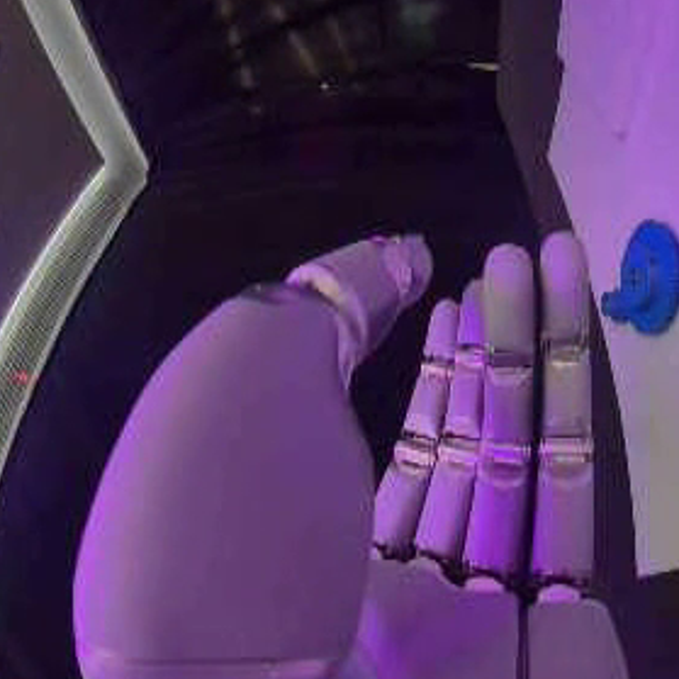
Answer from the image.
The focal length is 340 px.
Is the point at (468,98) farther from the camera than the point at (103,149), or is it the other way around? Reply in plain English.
Probably the point at (103,149).
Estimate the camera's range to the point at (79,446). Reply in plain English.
Roughly 101.0 centimetres from the viewpoint.
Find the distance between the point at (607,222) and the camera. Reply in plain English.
I'd say 21.8 centimetres.
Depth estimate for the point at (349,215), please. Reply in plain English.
Estimated at 107.3 centimetres.
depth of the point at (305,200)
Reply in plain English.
Somewhere near 116.6 centimetres.
